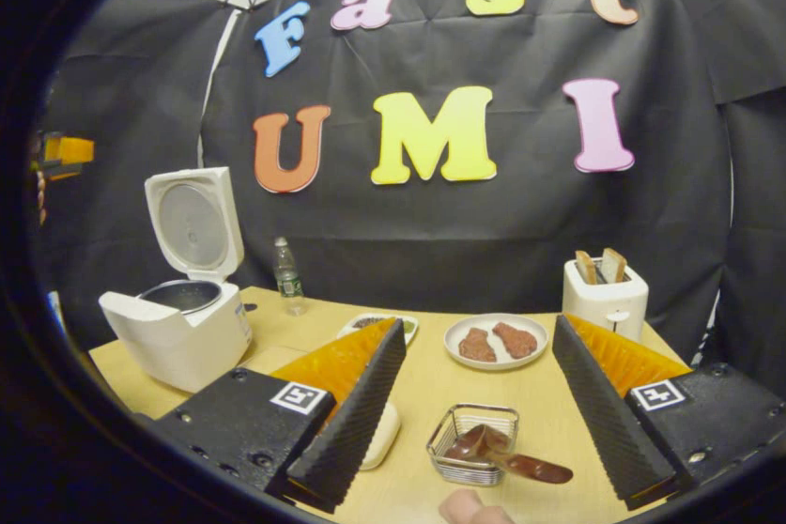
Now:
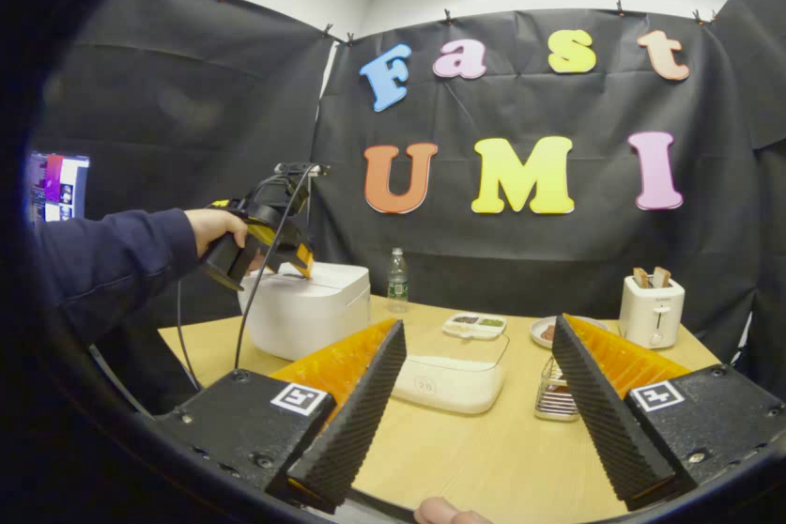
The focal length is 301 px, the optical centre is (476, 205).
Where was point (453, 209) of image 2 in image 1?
[350, 182]
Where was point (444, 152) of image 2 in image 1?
[338, 114]
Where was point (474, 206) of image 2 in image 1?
[374, 176]
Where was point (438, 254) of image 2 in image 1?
[338, 239]
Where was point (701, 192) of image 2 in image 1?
[655, 151]
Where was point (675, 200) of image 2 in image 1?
[624, 160]
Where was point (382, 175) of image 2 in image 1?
[272, 148]
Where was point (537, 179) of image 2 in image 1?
[449, 139]
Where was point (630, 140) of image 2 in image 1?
[565, 88]
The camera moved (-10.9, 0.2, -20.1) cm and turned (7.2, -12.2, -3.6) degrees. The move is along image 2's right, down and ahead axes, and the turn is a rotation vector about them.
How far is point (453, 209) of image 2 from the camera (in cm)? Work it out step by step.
Same point in image 1: (350, 182)
Lens distortion: too large to triangulate
Depth ≈ 114.2 cm
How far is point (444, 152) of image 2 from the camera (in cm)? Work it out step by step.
Same point in image 1: (338, 114)
Lens distortion: too large to triangulate
Depth ≈ 119.4 cm
